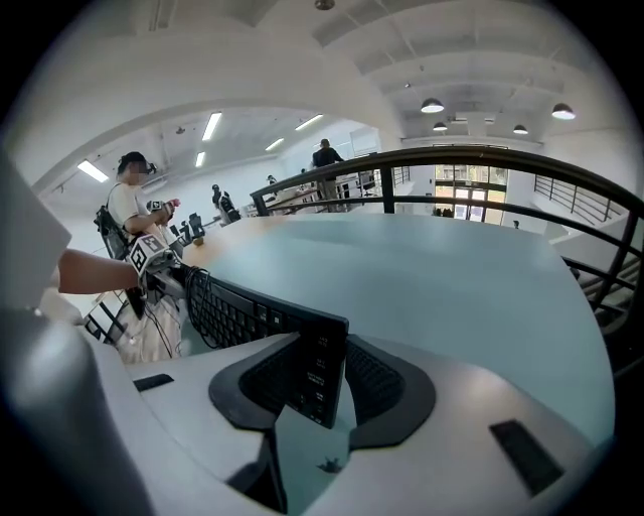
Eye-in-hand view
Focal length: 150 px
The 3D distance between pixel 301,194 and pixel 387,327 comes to 246.6cm.
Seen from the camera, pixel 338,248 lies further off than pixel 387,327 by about 25.6cm.
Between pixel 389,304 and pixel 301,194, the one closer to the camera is pixel 389,304.
